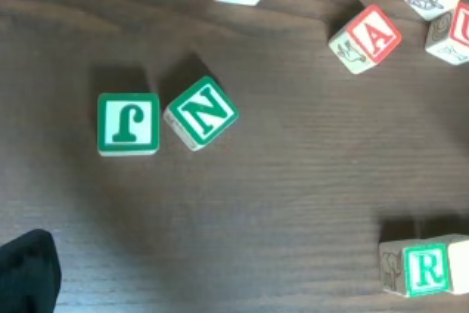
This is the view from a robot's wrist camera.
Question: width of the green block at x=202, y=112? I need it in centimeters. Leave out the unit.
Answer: 3.3

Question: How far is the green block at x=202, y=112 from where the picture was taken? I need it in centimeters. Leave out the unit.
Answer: 26.2

